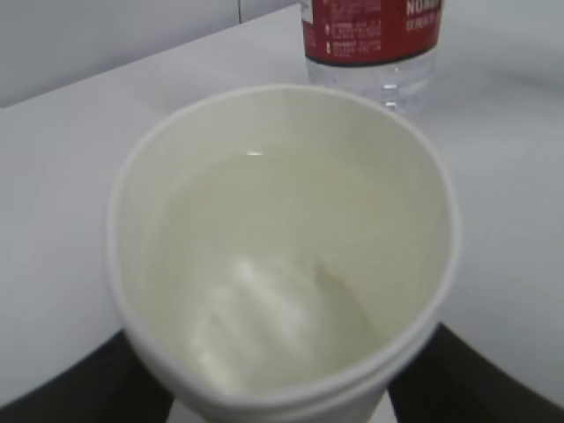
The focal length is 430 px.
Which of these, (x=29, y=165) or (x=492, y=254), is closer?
(x=492, y=254)

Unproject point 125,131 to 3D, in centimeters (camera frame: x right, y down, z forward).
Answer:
(-10.9, -4.6, 30.5)

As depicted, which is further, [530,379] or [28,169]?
[28,169]

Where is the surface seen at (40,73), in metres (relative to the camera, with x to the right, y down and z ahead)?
(-0.213, -0.109, 0.386)

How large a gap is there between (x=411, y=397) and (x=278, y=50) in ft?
1.258

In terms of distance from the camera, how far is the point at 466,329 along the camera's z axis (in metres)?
0.180

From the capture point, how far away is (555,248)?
0.216 m

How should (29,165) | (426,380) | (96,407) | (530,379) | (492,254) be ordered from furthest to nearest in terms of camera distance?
1. (29,165)
2. (492,254)
3. (530,379)
4. (426,380)
5. (96,407)

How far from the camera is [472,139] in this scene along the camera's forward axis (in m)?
0.297

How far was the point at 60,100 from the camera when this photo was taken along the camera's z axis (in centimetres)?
34.3

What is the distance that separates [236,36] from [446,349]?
1.410ft

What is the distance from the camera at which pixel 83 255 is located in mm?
216

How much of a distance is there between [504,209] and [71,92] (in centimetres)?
32.5

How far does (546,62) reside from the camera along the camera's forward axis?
0.411 meters

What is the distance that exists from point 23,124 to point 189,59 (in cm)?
15.7

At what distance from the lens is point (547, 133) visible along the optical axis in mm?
308

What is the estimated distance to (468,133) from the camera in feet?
0.997
